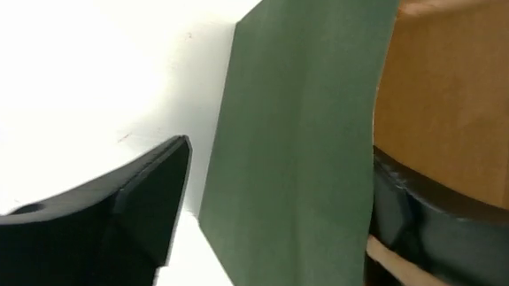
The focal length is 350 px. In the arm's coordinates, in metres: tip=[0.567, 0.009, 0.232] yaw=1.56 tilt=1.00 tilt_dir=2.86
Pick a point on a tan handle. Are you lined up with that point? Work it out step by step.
Tan handle: pixel (420, 282)
Where the gripper would land if lowered vertically: (190, 146)
Offset right in the picture ≈ 0.008 m
Offset up in the picture ≈ -0.024 m
Picture right, in the arm's axes = (cos(yaw), sin(yaw)) = (cos(1.56), sin(1.56)) = (0.011, 1.000)
Picture up, in the arm's axes = (-sin(yaw), cos(yaw)) = (-1.000, 0.011)
Move = offset right × picture right + offset up × picture up = 0.008 × (0.011, 1.000) + (-0.024) × (-1.000, 0.011) = (0.024, 0.008) m
Target = tip + move = (0.567, 0.009) + (0.024, 0.008) = (0.591, 0.017) m
Distance to move = √(0.024² + 0.008²) = 0.025 m
Lined up (within 0.02 m)? 0.025 ≥ 0.02, so no
